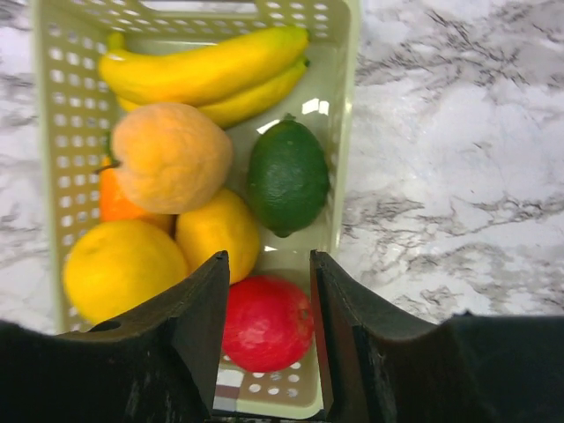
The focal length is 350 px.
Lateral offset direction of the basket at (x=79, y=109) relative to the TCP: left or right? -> Left
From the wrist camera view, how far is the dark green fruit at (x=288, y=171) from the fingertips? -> 10.4 centimetres
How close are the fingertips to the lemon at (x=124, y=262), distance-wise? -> 11.4 centimetres
